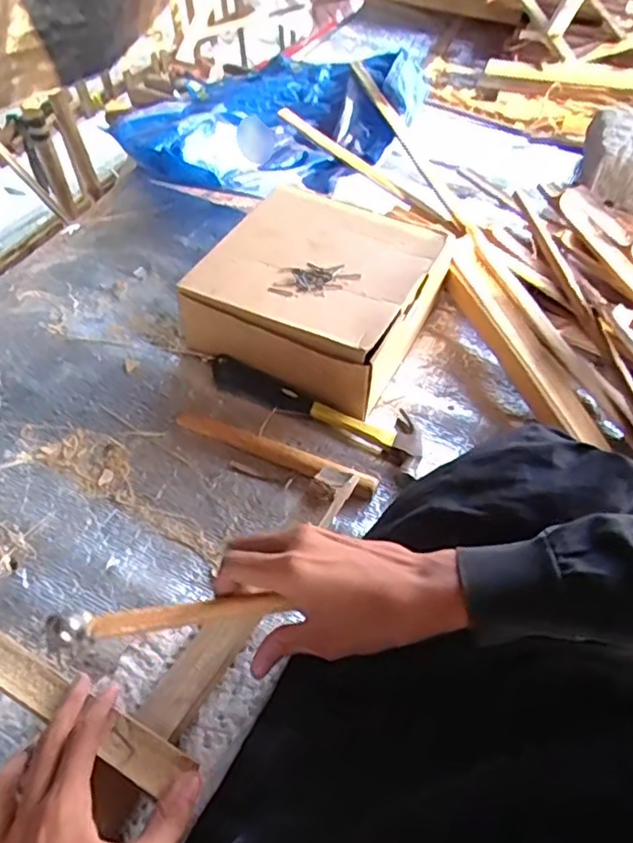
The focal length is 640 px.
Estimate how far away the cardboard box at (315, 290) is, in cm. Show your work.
Opposite edges: (201, 258), (411, 347)
Actual size ≈ 29.1 cm
Size in the image = √((411 − 201)² + (347 − 258)²) = 228 px
Distance from the camera = focal length × actual size / size in the image = 640 × 29.1 / 228 = 81.7 cm
